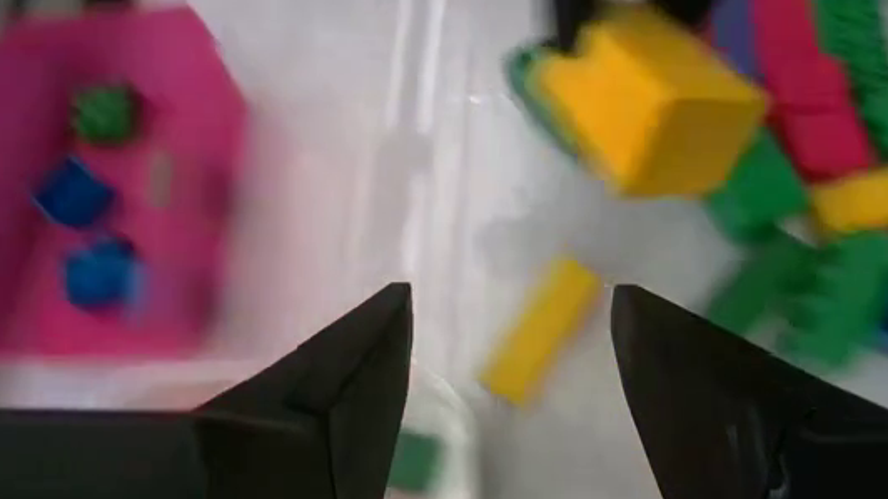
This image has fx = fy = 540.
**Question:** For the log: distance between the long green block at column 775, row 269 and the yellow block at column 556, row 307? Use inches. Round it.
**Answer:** ~4 in.

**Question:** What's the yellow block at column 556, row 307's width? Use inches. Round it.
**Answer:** ~1 in.

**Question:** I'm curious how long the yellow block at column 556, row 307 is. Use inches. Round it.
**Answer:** ~3 in.

